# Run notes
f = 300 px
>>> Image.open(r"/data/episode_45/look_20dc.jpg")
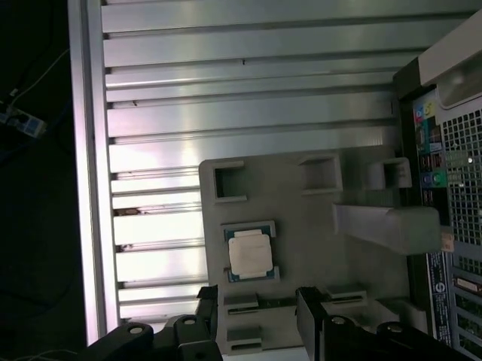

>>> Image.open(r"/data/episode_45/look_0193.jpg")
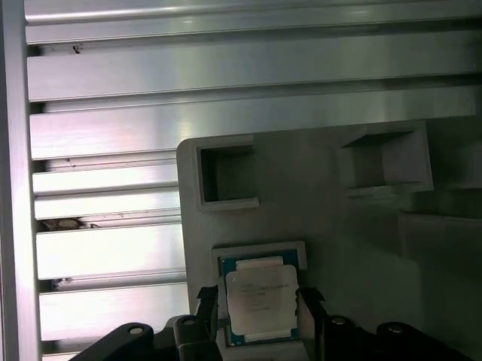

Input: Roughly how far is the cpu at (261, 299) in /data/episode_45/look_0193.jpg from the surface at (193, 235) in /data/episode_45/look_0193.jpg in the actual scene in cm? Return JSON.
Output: {"estimate_cm": 5.8}
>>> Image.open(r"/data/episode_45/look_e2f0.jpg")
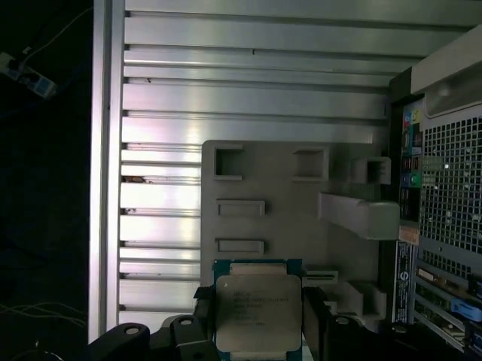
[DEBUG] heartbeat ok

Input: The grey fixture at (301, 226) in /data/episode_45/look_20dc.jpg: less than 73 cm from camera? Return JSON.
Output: {"estimate": true}
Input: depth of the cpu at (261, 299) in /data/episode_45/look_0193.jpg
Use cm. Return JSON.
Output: {"estimate_cm": 17.6}
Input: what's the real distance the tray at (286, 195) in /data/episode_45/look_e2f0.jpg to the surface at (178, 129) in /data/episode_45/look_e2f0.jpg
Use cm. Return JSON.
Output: {"estimate_cm": 15.1}
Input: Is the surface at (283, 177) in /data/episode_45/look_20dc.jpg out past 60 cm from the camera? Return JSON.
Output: {"estimate": false}
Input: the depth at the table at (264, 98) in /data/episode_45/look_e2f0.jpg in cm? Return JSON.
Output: {"estimate_cm": 35.8}
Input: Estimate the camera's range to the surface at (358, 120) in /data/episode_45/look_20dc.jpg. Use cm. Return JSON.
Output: {"estimate_cm": 33.5}
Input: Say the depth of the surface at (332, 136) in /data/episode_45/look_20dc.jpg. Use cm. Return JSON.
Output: {"estimate_cm": 33.2}
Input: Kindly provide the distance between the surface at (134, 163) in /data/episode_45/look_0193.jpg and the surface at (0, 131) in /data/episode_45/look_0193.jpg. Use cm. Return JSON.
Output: {"estimate_cm": 9.3}
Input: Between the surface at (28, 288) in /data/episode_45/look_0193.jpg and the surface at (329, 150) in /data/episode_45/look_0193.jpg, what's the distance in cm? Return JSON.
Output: {"estimate_cm": 21.7}
